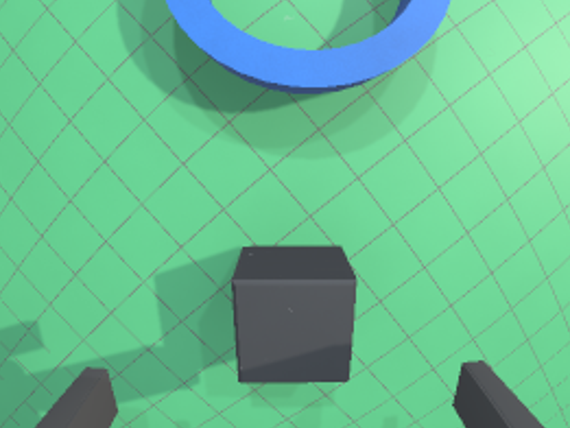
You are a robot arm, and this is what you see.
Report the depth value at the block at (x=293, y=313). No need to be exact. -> Estimated at 12 centimetres.
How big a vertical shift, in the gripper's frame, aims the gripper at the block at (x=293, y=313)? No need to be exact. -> Roughly 1 centimetre up.
